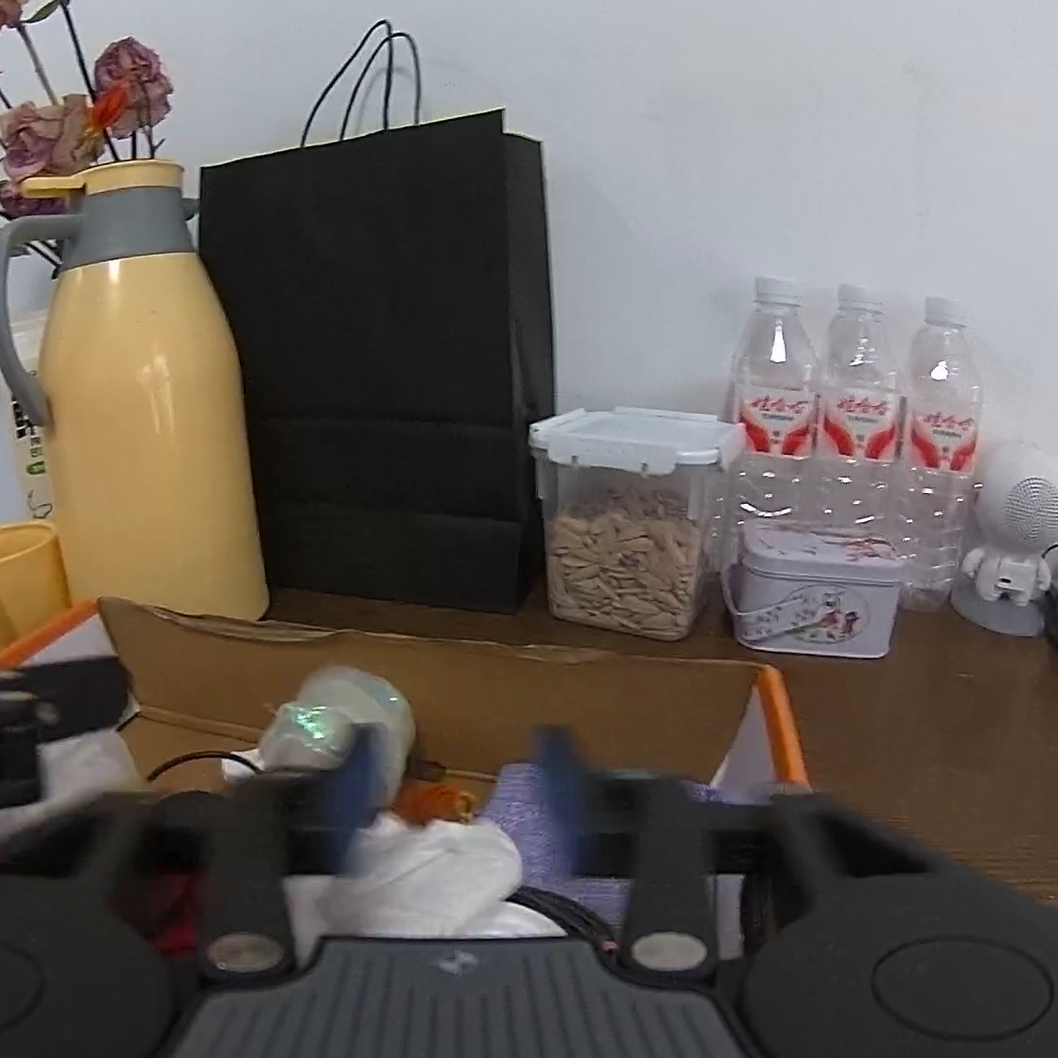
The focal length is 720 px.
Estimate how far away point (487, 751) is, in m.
0.307
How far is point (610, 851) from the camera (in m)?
0.086
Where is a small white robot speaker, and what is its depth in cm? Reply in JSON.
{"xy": [1021, 498], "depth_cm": 38.4}
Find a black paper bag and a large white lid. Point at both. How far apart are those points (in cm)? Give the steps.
Black paper bag: pixel (381, 271), depth ≈ 43.6 cm
Large white lid: pixel (650, 442), depth ≈ 39.4 cm
Offset across the image ≈ 19.9 cm
Depth offset = 43.6 − 39.4 = 4.2 cm
Straight-line distance = √(offset across the image² + depth offset²) = √(19.9² + 4.2²) = 20.3 cm
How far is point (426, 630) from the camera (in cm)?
47.0
